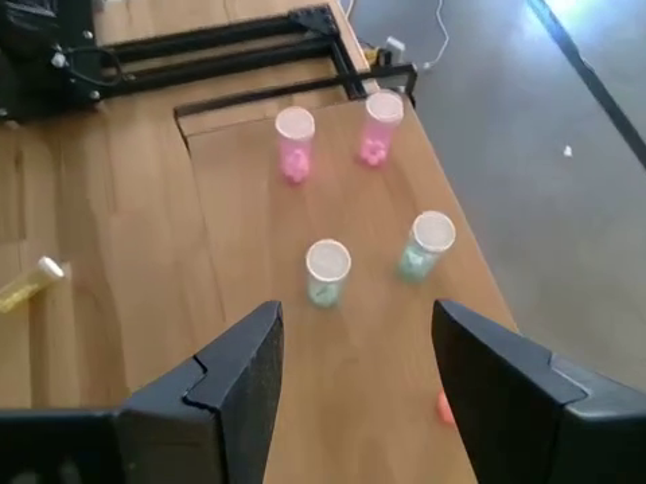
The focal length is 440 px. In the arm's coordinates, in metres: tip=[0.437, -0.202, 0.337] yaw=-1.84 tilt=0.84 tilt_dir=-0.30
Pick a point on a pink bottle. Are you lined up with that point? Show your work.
Pink bottle: at (385, 105)
Where the gripper would land if it went straight down: (328, 409)
Error right in the picture ≈ 0.036 m
Error up in the picture ≈ 0.193 m
Picture right, in the arm's axes = (cos(yaw), sin(yaw)) = (cos(-1.84), sin(-1.84)) = (-0.266, -0.964)
Picture up, in the arm's axes = (-sin(yaw), cos(yaw)) = (0.964, -0.266)
Move = error right · picture right + error up · picture up = 0.036 · (-0.266, -0.964) + 0.193 · (0.964, -0.266) = (0.176, -0.086) m
Goal = tip + move = (0.437, -0.202) + (0.176, -0.086) = (0.613, -0.288) m
Distance to move = √(0.176² + (-0.086)²) = 0.196 m
Lined up (within 0.02 m)? 0.196 ≥ 0.02, so no
